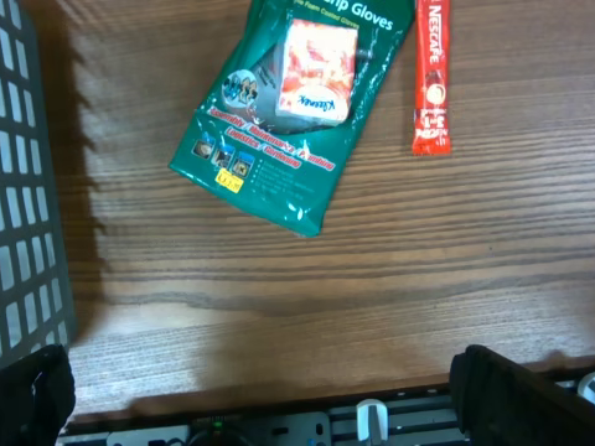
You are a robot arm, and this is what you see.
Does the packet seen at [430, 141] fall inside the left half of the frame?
No

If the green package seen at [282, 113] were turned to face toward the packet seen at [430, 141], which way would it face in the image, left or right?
Right

